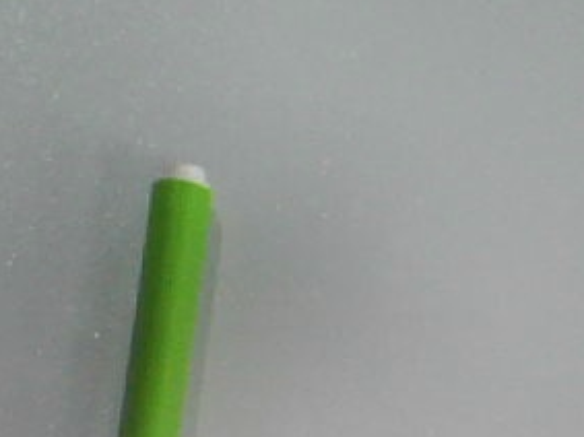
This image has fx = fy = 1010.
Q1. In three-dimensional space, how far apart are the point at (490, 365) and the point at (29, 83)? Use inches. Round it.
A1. 6 inches

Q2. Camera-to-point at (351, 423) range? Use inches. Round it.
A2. 11 inches

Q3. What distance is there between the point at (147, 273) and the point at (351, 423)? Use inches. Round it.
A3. 3 inches

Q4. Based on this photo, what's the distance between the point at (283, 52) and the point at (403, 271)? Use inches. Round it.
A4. 3 inches

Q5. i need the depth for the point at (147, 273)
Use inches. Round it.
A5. 10 inches

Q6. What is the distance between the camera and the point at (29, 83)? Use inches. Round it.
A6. 11 inches

